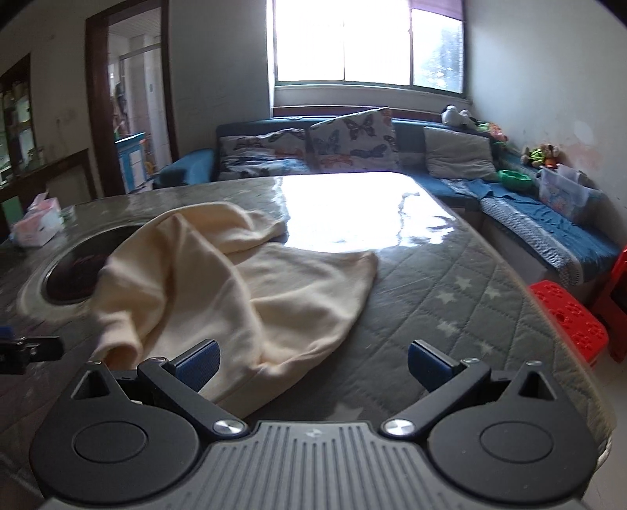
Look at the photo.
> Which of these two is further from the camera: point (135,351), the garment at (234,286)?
The garment at (234,286).
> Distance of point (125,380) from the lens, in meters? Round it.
~0.07 meters.
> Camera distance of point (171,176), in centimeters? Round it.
~137 centimeters.
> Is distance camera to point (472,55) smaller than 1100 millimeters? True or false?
False.
